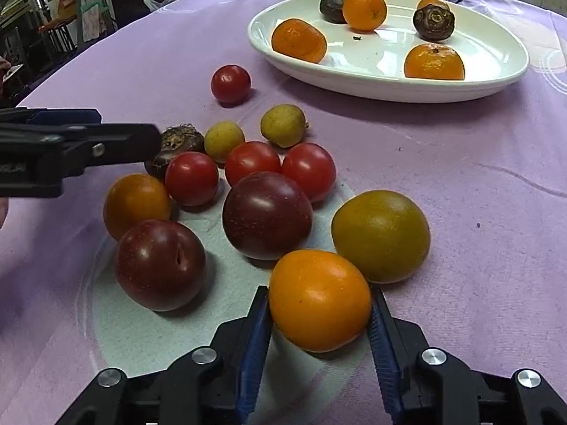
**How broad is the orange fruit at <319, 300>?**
Around 3.5 centimeters

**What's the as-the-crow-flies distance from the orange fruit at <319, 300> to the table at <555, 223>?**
Around 14.4 centimeters

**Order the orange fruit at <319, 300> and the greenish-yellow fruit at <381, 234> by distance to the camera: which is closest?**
The orange fruit

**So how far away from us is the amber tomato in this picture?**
Around 13.8 centimeters

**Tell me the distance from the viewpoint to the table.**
Around 14.9 centimeters

